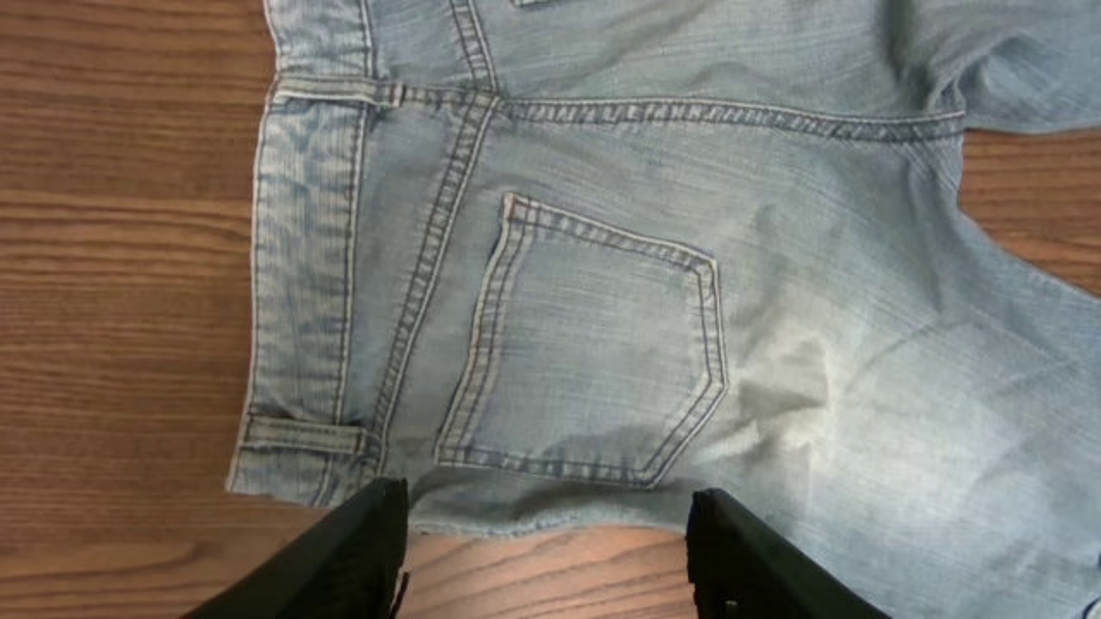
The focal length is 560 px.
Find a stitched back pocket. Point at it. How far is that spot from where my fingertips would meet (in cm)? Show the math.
Where the fingertips would meet: pixel (547, 508), depth ≈ 9.5 cm
Stitched back pocket: pixel (590, 392), depth ≈ 27.8 cm
Forward = object depth - fingertip depth = 27.8 - 9.5 = 18.3 cm
Right of the fingertips ≈ 2.0 cm
Down from the fingertips ≈ 0.7 cm
Distance = √(forward² + right² + down²) = √(18.3² + 2.0² + 0.7²) = 18.4 cm
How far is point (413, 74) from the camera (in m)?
0.241
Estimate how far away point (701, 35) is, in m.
0.253
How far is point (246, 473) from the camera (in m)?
0.262
